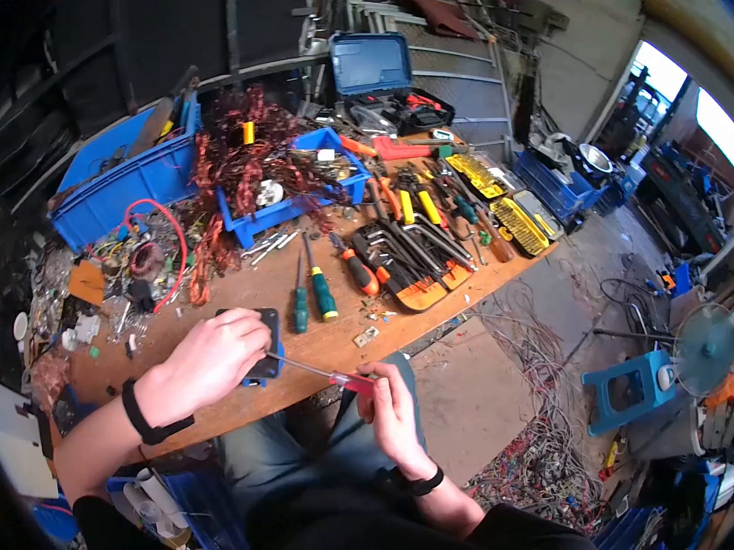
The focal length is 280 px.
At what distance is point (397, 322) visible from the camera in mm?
508

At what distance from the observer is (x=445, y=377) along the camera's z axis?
112.0cm

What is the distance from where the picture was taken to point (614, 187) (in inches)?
66.54

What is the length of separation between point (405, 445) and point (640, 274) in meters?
2.690

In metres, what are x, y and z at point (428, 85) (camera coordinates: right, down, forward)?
(0.394, -1.282, 1.544)

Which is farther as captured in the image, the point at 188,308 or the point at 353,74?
the point at 353,74

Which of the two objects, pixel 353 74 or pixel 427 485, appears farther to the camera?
pixel 353 74

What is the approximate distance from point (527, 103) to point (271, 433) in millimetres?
3083

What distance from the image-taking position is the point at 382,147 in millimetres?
726

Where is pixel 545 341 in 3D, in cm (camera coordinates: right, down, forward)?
(94.8, 36.1, 125.3)

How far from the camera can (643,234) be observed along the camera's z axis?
1.953 metres

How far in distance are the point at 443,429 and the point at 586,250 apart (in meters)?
1.807

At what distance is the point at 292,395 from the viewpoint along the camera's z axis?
0.420 m

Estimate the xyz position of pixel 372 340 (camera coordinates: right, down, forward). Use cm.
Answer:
(1.0, 11.5, 48.4)

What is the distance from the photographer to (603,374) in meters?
0.978

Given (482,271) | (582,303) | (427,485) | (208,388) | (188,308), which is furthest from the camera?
(582,303)

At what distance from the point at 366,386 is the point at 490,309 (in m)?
1.173

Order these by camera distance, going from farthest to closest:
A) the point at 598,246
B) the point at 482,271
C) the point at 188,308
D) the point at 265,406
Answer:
the point at 598,246, the point at 482,271, the point at 188,308, the point at 265,406

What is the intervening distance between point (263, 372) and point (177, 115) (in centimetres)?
81.2

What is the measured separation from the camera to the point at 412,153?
0.753m

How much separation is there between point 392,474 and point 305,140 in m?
0.688

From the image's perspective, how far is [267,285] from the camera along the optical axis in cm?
52.2

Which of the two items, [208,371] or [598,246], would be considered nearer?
[208,371]
